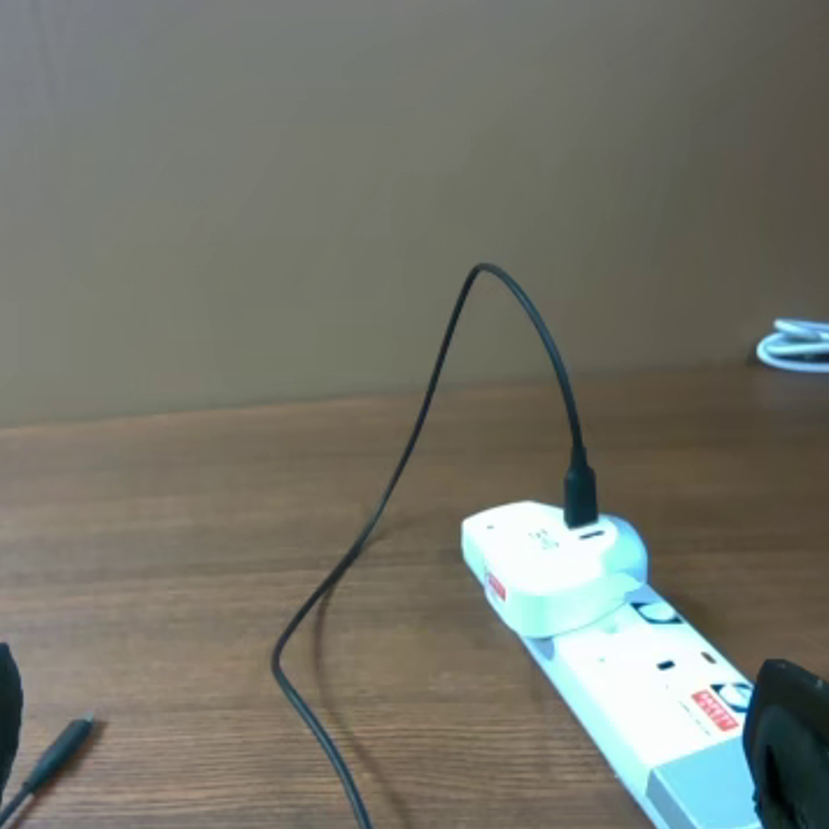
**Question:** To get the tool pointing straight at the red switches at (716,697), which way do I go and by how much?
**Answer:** Move 12.6 centimetres right and 14.5 centimetres down.

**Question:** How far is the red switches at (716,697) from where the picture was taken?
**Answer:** Looks like 28.6 centimetres.

